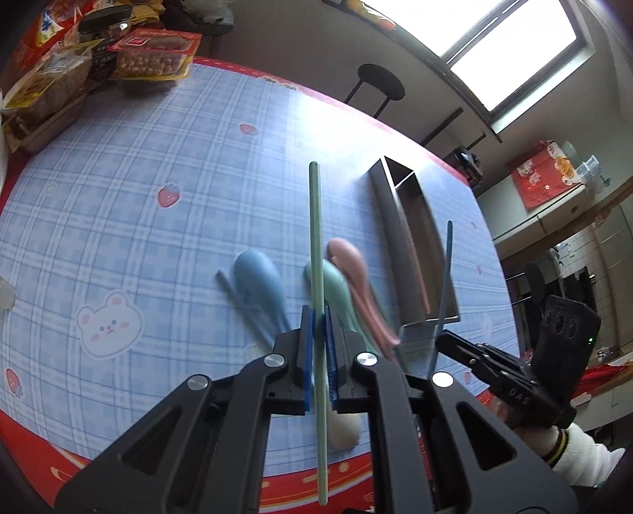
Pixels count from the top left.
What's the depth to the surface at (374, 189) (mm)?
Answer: 391 mm
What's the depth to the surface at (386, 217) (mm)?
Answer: 354 mm
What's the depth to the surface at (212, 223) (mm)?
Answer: 229 mm
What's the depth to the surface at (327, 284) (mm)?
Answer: 249 mm
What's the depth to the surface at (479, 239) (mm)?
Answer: 570 mm
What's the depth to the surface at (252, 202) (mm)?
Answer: 263 mm
